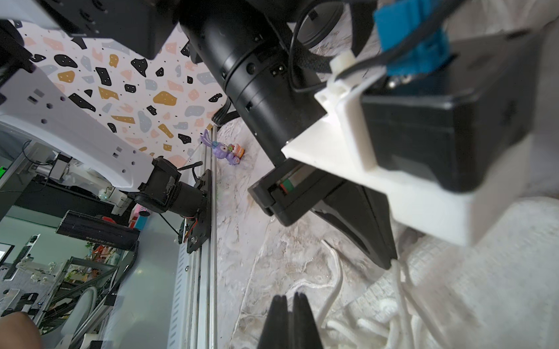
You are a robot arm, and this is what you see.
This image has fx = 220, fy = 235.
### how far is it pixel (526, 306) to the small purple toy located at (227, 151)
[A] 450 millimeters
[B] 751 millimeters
[A]

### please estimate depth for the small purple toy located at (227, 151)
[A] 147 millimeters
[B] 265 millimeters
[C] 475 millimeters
[C]

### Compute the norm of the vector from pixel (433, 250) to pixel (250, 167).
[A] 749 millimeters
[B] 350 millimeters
[B]

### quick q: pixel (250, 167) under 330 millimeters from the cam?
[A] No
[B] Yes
[A]

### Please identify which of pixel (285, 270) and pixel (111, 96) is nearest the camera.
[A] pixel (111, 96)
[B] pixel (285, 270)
[B]

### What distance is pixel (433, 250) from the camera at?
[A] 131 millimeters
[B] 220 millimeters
[A]

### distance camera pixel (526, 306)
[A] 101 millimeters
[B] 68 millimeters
[A]

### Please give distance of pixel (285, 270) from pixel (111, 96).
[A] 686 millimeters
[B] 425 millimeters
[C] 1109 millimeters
[A]

